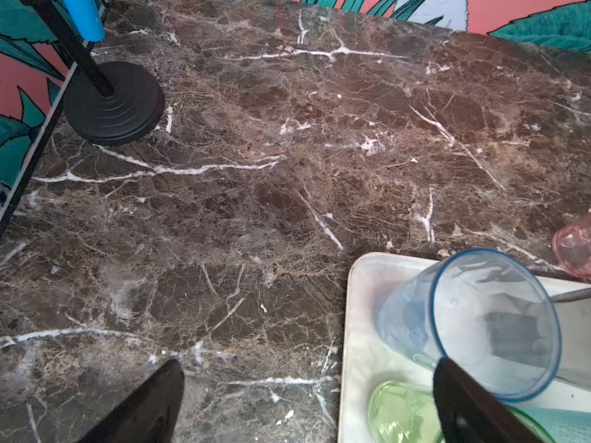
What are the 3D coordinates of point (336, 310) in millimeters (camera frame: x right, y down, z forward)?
(45, 90, 295)

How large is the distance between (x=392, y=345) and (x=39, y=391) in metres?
0.327

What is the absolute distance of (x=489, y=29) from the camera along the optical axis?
0.452 metres

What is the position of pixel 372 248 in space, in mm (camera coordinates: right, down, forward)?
(92, 29, 319)

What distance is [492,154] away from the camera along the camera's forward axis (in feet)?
1.214

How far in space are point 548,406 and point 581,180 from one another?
289mm

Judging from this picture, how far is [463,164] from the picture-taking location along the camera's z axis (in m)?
0.362

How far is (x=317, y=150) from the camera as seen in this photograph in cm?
35.6

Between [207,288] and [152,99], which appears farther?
[152,99]

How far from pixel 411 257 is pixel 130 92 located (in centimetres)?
38.7

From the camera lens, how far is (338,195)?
1.107 feet

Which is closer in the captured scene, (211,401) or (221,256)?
(211,401)

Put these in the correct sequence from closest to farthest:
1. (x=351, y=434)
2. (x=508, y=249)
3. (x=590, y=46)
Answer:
(x=351, y=434)
(x=508, y=249)
(x=590, y=46)

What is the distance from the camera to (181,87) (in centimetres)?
37.5

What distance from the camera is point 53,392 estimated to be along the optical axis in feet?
0.853

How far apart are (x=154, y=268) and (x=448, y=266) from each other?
0.922ft

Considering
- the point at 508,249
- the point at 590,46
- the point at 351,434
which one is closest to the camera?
the point at 351,434

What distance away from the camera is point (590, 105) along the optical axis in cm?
40.9

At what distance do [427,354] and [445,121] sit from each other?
32.9 centimetres

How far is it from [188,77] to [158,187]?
15.8 cm

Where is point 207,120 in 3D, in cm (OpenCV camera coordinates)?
(-11.5, -12.4, 36.1)

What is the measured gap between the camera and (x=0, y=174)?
348mm

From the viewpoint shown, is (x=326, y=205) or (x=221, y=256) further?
(x=326, y=205)
